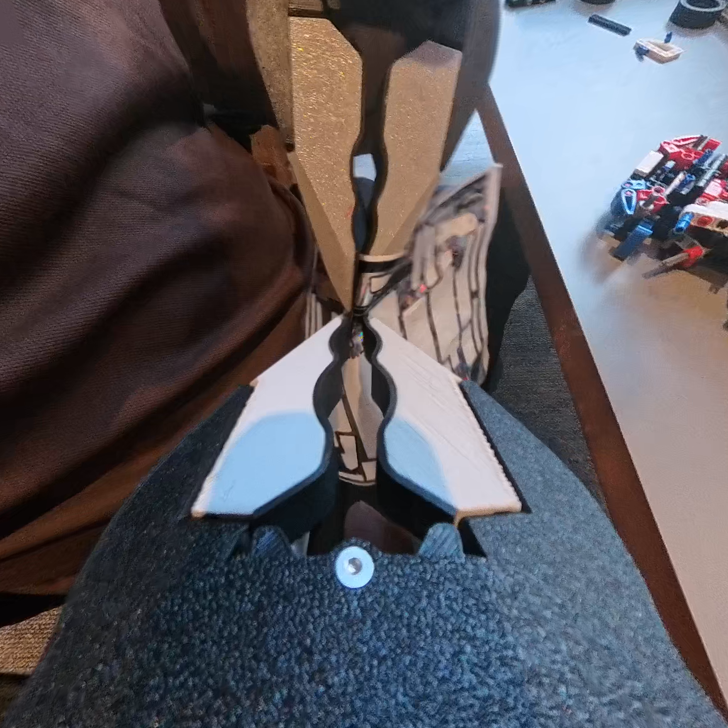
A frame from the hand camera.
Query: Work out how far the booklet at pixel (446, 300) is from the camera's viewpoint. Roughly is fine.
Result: The camera sees the booklet at pixel (446, 300) at a depth of 0.18 m.
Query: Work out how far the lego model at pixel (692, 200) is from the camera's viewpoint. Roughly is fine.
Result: The camera sees the lego model at pixel (692, 200) at a depth of 0.21 m.
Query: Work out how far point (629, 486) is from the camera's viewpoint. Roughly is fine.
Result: The camera sees point (629, 486) at a depth of 0.17 m.
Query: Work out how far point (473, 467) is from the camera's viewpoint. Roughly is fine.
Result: The camera sees point (473, 467) at a depth of 0.07 m.
